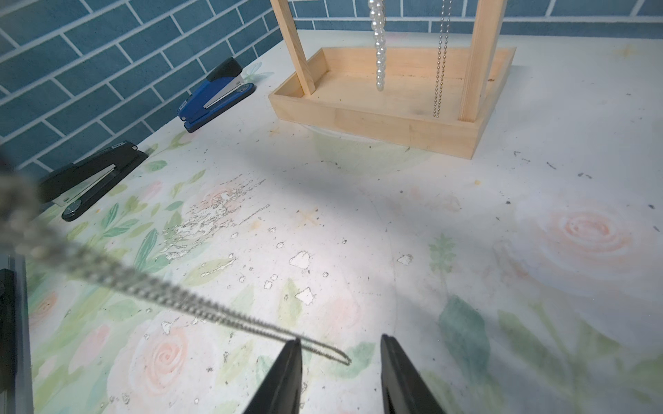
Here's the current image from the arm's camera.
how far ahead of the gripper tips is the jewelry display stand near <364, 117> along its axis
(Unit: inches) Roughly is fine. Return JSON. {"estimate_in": 10}
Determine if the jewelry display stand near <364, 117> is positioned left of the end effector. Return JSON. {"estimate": false}
